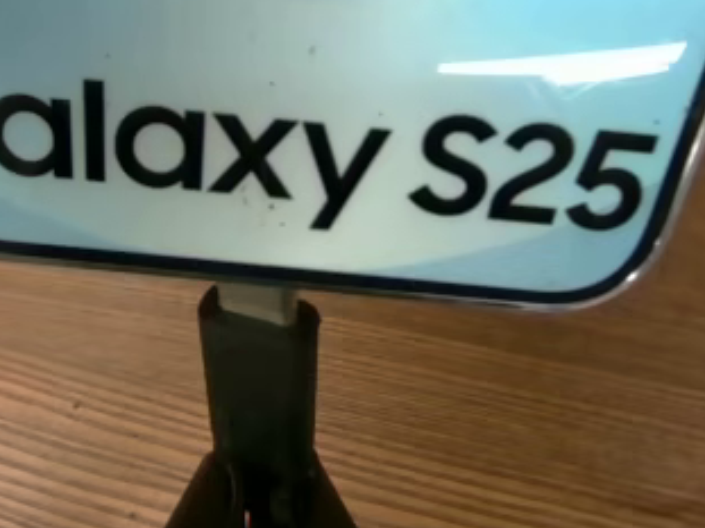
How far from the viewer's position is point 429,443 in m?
0.289

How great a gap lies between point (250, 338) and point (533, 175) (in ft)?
0.108

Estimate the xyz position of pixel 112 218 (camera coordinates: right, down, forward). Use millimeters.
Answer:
(-20, -4, 60)

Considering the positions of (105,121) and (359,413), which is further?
(359,413)

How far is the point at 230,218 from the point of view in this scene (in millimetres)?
61

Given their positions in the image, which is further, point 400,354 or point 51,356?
point 51,356

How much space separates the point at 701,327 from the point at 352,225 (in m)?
0.239

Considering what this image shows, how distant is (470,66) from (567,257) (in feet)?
0.060

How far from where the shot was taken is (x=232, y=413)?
8.2 centimetres

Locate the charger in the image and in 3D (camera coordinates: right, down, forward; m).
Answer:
(259, 365), at (-0.010, 0.011, 0.078)

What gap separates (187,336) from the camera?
304 mm

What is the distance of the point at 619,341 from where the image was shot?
27.3 cm

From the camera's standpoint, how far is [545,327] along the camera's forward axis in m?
0.277

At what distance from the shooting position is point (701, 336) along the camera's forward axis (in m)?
0.268

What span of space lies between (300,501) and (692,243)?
22.6 centimetres

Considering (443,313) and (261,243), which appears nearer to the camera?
(261,243)

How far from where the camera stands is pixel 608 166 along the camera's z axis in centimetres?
6.0

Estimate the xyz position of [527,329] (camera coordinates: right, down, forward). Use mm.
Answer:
(62, 23, 279)

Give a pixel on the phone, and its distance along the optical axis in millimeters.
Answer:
[270,14], 53 millimeters
